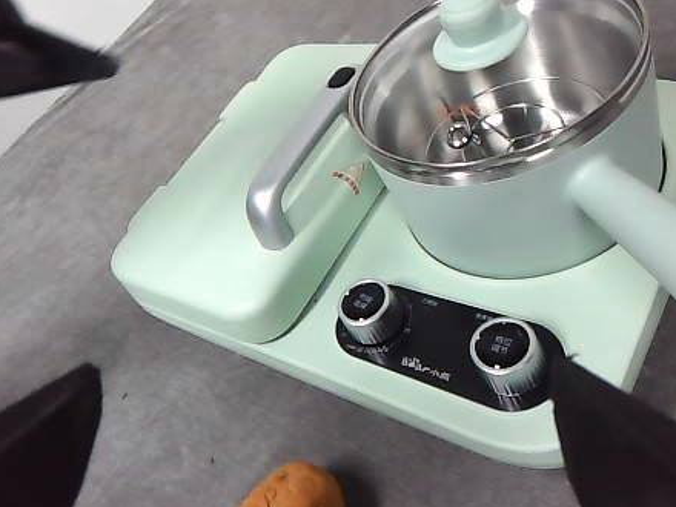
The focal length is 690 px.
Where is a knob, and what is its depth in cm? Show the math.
Position in the image: (506, 349)
Endpoints: (490, 320), (526, 391)
Size in the image = √((526 − 490)² + (391 − 320)²) = 80 px
Physical size ≈ 3.8 cm
Distance from the camera = focal length × physical size / size in the image = 690 × 3.8 / 80 = 32.8 cm
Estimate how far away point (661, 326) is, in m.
0.393
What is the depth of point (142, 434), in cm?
49.6
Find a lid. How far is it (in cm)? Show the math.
Position in the image: (513, 69)
Endpoints: (361, 134), (642, 9)
Size in the image = √((642 − 361)² + (134 − 9)²) = 308 px
Physical size ≈ 15.4 cm
Distance from the camera = focal length × physical size / size in the image = 690 × 15.4 / 308 = 34.5 cm
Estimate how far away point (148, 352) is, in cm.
54.9
